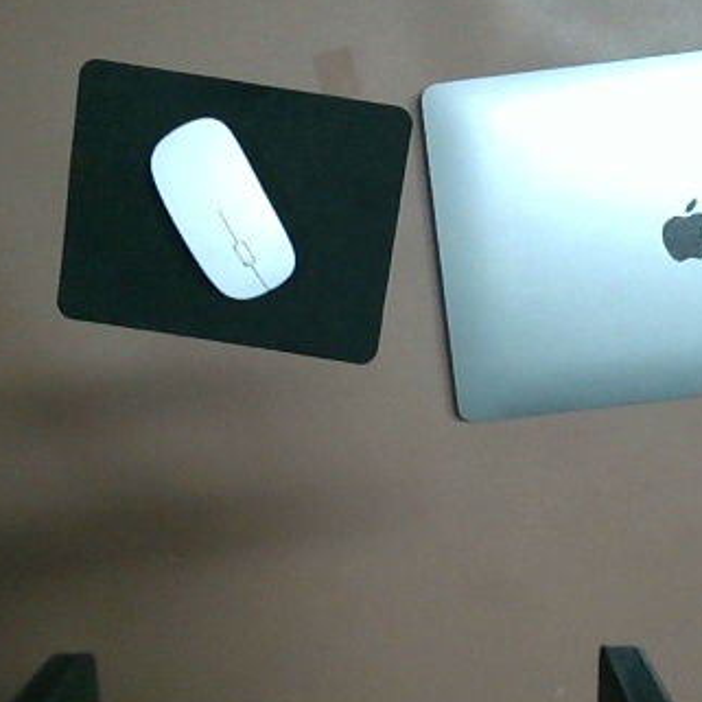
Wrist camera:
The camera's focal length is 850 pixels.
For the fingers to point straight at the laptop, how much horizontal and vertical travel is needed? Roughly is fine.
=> Right 187 millimeters, up 107 millimeters
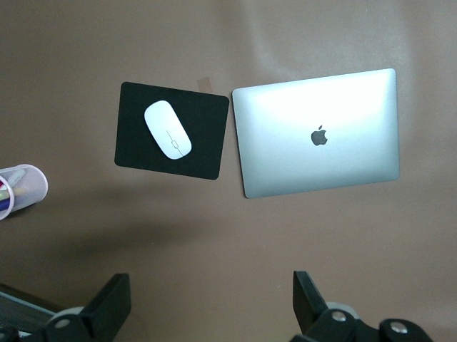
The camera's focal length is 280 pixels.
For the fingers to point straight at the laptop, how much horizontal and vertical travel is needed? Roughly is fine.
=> Right 185 millimeters, up 107 millimeters
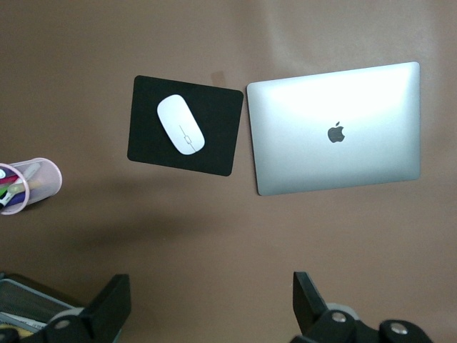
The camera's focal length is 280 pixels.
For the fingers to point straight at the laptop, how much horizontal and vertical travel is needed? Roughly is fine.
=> Right 210 millimeters, up 115 millimeters
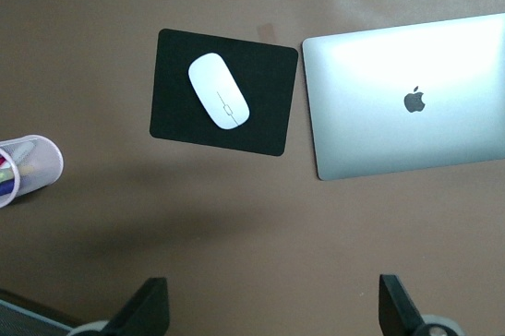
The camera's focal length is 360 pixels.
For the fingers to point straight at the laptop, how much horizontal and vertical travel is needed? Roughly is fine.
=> Right 172 millimeters, up 104 millimeters
